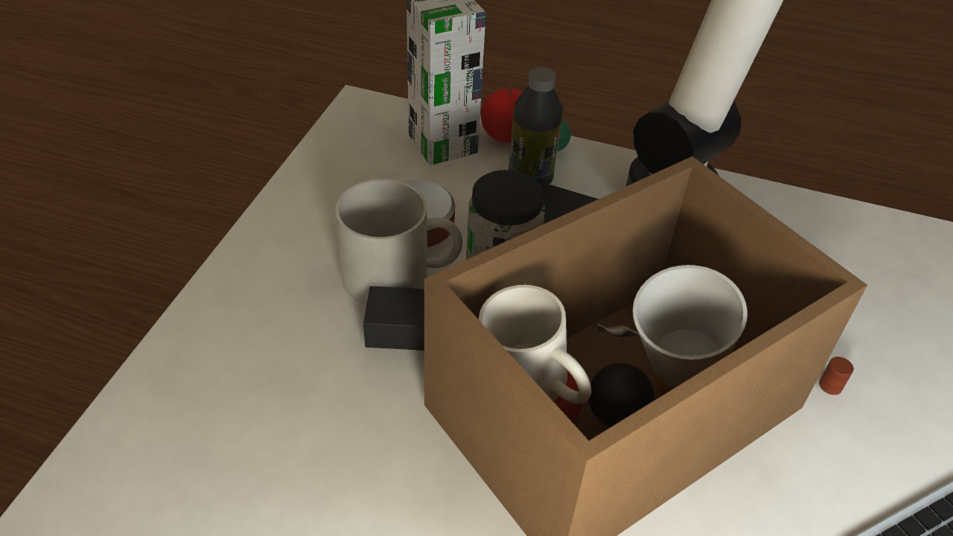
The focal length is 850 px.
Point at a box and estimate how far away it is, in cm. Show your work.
Position in the image: (444, 77)
Edge pixels: (408, 82), (481, 82)
Apparent span = 481 - 408 = 73 px
Physical span ~ 8.9 cm
Depth = focal length * physical span / apparent span = 850 * 8.9 / 73 = 103.6 cm
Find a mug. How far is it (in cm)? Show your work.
Position in the image: (532, 327)
Edge pixels: (501, 290), (590, 388)
Apparent span = sqrt((590 - 501)**2 + (388 - 290)**2) = 132 px
Physical span ~ 11.0 cm
Depth = focal length * physical span / apparent span = 850 * 11.0 / 132 = 70.8 cm
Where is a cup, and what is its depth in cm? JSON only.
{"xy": [688, 321], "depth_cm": 76.5}
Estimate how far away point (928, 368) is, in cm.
85.8
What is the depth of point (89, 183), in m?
2.005
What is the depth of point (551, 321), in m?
0.714
